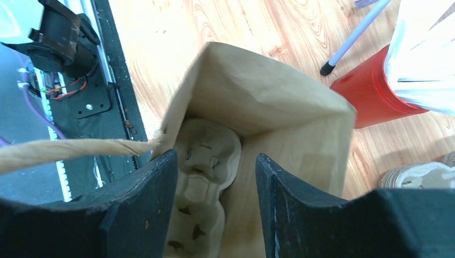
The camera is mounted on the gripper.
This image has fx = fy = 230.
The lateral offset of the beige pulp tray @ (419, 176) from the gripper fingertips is 12.1 inches to the right.
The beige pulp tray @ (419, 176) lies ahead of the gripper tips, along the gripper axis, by 3.5 inches.
